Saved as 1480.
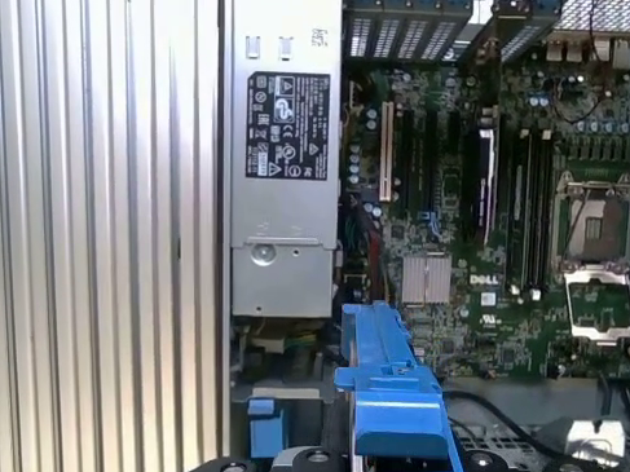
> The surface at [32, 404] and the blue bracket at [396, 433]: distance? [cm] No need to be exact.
Somewhere around 53 cm.
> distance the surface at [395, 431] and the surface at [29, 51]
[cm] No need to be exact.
Somewhere around 53 cm.
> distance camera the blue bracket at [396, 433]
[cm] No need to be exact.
Approximately 10 cm.
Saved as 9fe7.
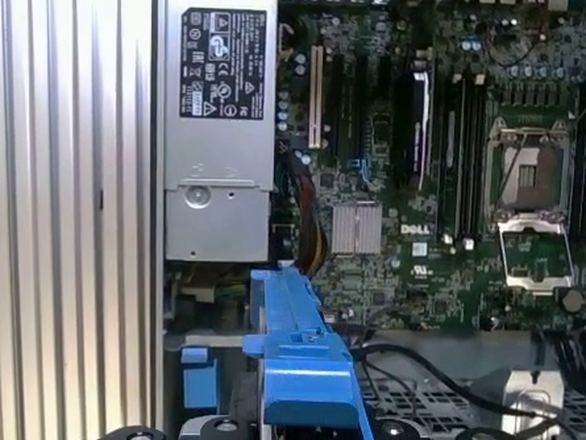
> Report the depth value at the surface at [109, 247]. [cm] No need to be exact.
It's roughly 49 cm from the lens.
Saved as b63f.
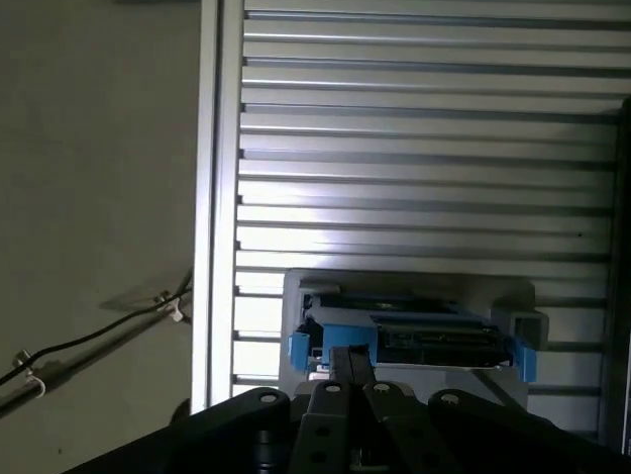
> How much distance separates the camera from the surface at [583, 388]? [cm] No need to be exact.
The depth is 34 cm.
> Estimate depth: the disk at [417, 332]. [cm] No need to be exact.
Roughly 20 cm.
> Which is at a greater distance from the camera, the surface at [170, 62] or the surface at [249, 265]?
That would be the surface at [170, 62].
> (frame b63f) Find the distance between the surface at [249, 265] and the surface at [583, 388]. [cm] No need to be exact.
Roughly 31 cm.
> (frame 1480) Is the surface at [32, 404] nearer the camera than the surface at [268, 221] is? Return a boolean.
false
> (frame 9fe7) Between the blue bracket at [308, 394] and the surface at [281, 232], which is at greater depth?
It's the surface at [281, 232].
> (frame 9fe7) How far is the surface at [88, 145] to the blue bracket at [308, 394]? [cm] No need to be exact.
About 44 cm, straight-line.
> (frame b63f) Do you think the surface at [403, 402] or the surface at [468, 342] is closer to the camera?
Pretty sure it's the surface at [403, 402].
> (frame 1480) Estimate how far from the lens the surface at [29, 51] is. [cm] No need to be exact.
50 cm, roughly.
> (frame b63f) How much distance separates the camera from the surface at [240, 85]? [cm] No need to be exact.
Somewhere near 35 cm.
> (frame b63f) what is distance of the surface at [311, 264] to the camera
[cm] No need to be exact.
I'd estimate 35 cm.
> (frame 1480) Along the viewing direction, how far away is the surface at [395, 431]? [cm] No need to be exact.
It's roughly 10 cm from the lens.
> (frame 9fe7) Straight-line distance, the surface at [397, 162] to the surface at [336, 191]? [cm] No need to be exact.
Looks like 6 cm.
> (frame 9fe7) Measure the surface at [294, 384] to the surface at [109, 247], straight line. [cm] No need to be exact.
About 42 cm apart.
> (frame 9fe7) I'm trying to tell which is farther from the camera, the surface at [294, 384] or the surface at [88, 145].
The surface at [88, 145], by depth.
